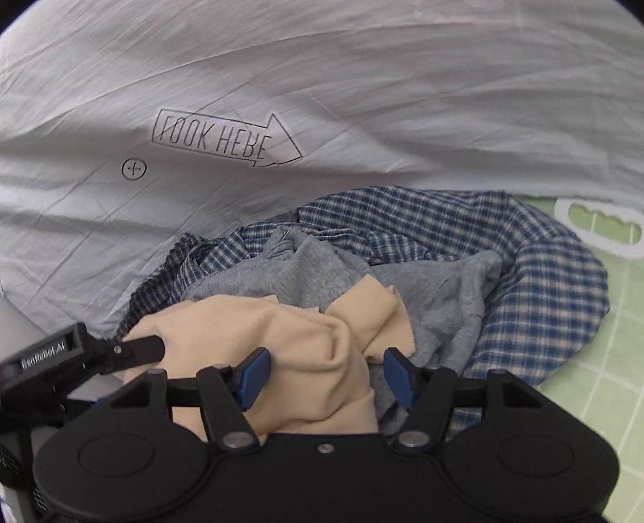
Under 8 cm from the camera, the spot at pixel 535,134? No
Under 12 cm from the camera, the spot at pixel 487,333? No
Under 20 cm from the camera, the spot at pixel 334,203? No
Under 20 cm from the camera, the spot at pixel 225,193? No
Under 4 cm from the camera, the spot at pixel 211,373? No
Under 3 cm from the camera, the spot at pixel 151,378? No
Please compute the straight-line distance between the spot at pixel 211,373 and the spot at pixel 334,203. 24.0 cm or so.
